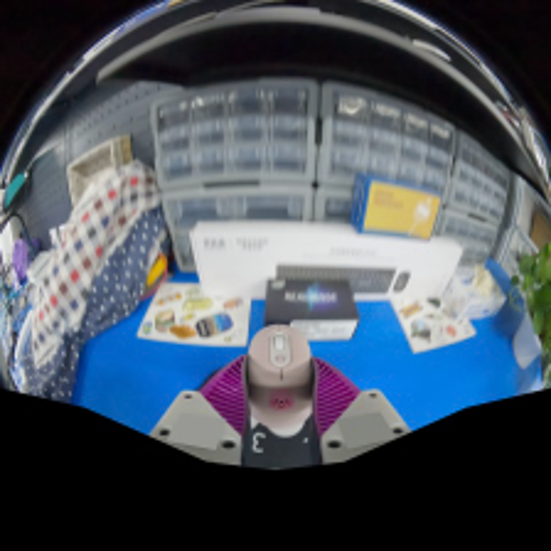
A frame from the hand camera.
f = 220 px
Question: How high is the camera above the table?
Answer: 11.4 inches

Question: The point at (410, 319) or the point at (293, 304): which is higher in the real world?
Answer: the point at (293, 304)

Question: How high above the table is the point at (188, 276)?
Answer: 0.0 inches

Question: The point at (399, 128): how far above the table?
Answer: 13.1 inches

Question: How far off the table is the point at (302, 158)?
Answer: 9.8 inches

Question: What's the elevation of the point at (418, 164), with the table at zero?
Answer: 10.7 inches

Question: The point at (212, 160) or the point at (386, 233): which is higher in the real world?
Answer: the point at (212, 160)

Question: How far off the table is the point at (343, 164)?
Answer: 9.6 inches

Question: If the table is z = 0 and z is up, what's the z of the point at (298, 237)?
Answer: 5.2 inches

